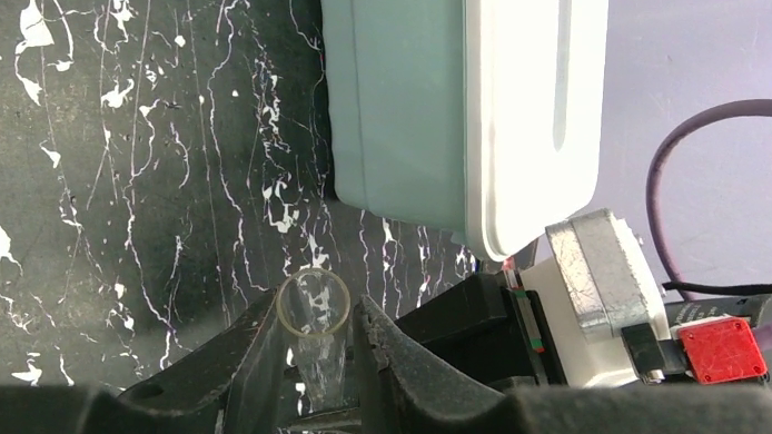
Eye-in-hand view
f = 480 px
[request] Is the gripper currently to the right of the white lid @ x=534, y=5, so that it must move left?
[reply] No.
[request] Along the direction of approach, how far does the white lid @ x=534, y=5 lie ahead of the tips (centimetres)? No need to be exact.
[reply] Approximately 21cm.
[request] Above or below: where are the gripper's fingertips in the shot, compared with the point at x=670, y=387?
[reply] Above.
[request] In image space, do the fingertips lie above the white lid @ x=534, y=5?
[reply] No.
